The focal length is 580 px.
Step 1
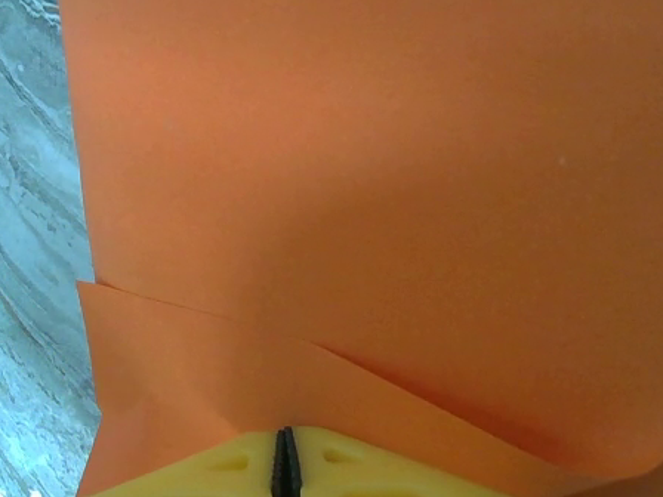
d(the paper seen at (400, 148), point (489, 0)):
1.9 cm
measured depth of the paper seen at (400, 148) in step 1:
7.0 cm
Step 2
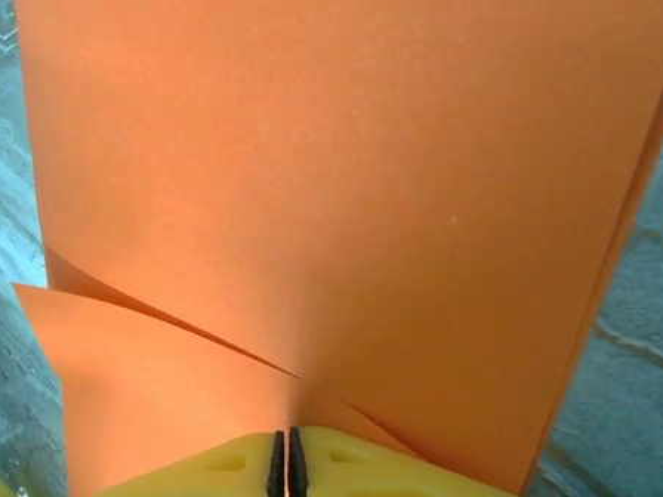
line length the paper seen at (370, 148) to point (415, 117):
0.7 cm
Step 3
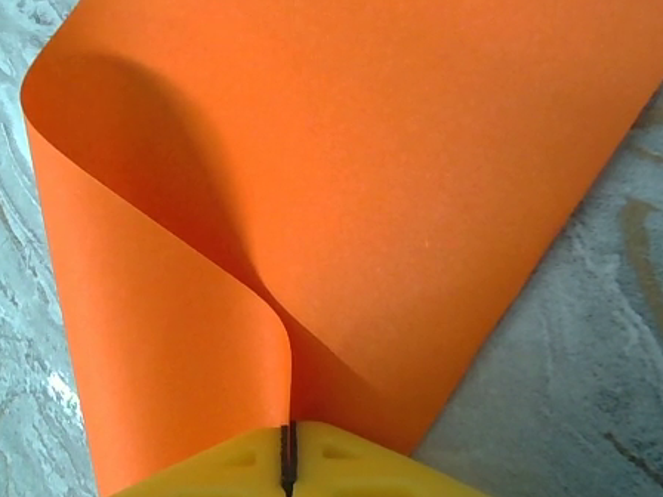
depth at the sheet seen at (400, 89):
8.2 cm
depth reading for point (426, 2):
7.9 cm
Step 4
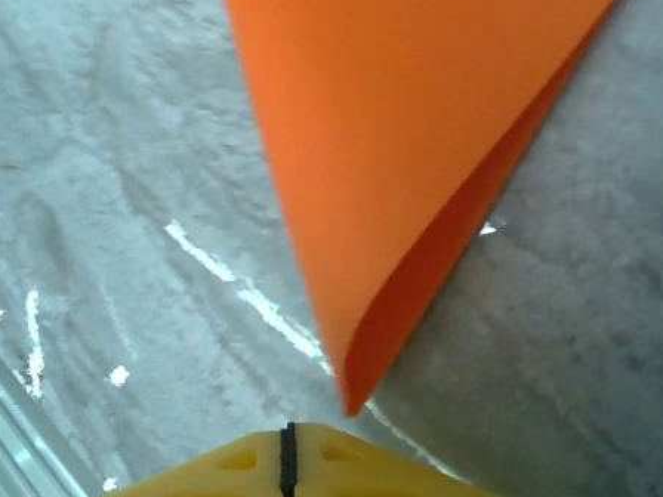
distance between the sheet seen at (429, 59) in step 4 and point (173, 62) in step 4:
5.5 cm
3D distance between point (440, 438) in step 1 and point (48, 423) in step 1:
10.9 cm
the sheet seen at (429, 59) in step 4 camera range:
6.3 cm
